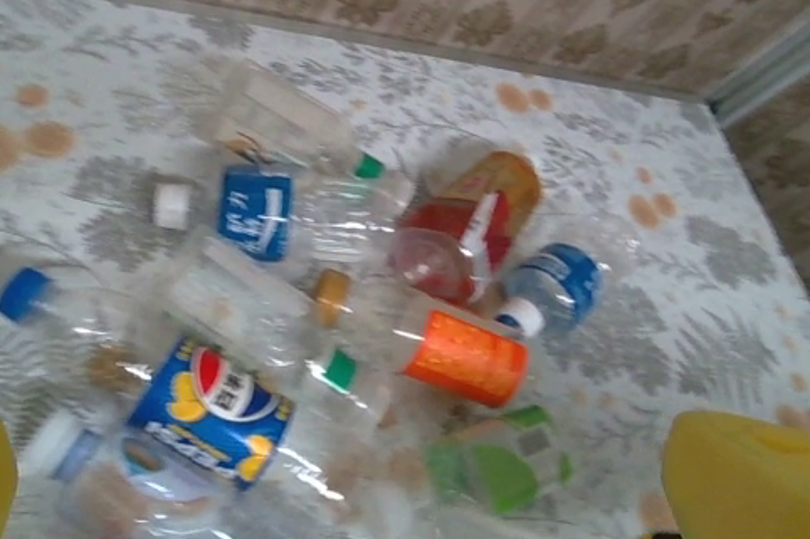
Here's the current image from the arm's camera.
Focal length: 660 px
On the screen, which way vertically is the green-label bottle at [496, 464] from the orange-label bottle at [464, 358]? Up or down?
Down
Assuming the camera doesn't move, which way should the Pepsi-label bottle at [209, 407] be pushed sideways so it sits in the horizontal centre of the image?
Right
In this photo, with respect to the orange-label bottle at [464, 358], does the Pepsi-label bottle at [209, 407] appear left or right?
Left
Left or right: which way does the green-label bottle at [496, 464] travel to reach the Pepsi-label bottle at [209, 407] in this shot?
Left
Do you think the orange-label bottle at [464, 358] is too wide for the gripper fingers if they open to 3.6 cm? Yes or no?
Yes
